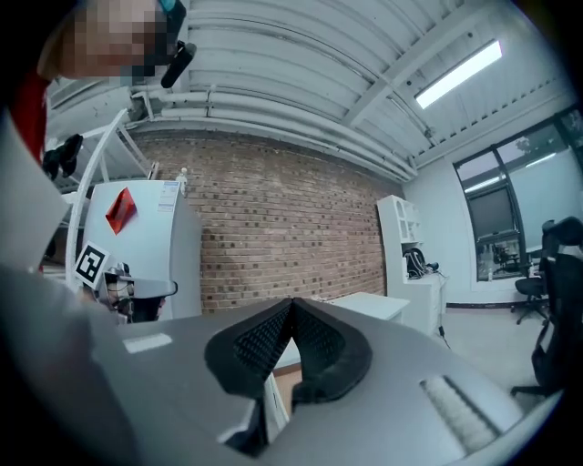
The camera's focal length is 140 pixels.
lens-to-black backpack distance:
1.449 m
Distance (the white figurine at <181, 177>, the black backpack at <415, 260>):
2.505 m
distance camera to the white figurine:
0.616 m
